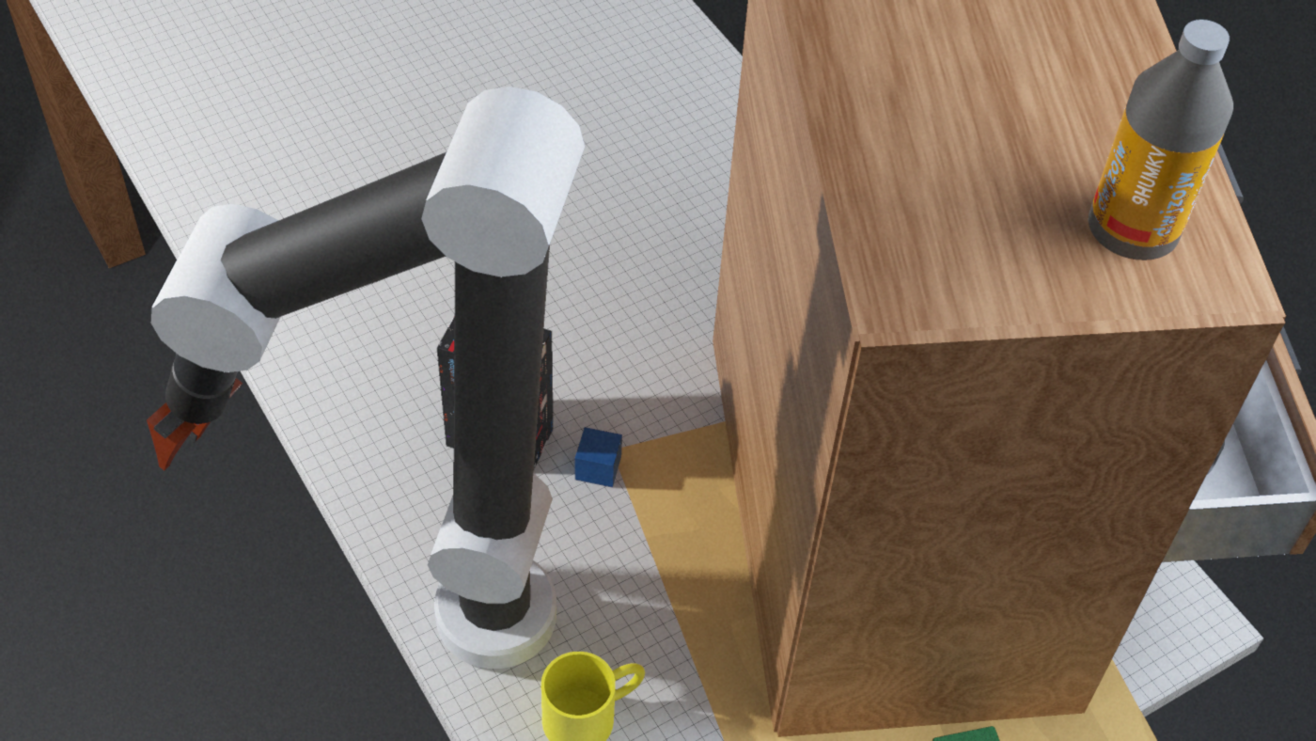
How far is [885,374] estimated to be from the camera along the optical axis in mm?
1263

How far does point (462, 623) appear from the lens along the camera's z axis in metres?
1.748

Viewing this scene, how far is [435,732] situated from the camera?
269.6 cm

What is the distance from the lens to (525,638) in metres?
1.741

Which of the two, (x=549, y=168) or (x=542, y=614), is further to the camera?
(x=542, y=614)

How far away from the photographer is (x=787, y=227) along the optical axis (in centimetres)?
148.6

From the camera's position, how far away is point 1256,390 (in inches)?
63.22

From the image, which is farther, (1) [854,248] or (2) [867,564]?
(2) [867,564]

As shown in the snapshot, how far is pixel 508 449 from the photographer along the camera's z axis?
4.910 ft

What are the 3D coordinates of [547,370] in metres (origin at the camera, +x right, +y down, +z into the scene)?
(-0.115, 0.000, 1.833)

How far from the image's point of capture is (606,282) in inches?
81.63

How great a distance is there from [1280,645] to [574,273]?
1.463 m

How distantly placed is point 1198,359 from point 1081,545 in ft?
0.841

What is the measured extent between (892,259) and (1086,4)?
1.130 feet

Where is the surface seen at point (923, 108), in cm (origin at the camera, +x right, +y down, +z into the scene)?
(21.0, -20.7, 138.5)

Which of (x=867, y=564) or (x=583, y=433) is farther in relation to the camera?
(x=583, y=433)

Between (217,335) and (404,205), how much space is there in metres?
0.226
